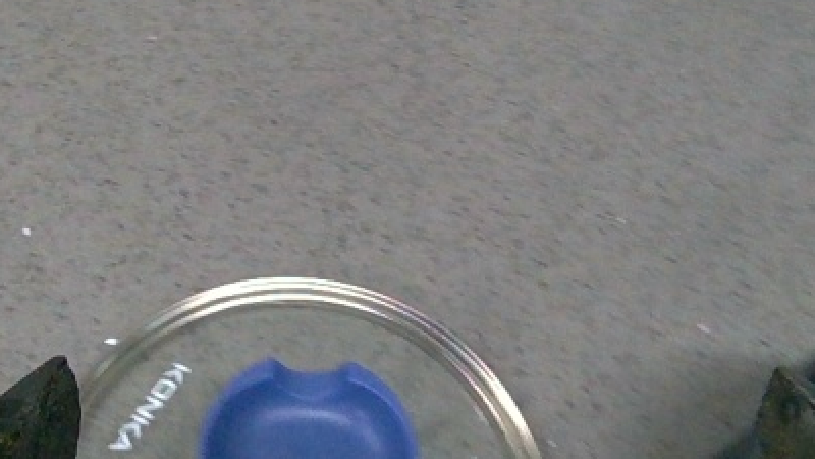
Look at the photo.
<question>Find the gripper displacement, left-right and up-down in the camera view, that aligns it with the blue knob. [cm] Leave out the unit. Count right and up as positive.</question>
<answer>-1.8, -10.1</answer>
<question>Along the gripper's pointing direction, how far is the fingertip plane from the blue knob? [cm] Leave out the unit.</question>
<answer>9.1</answer>
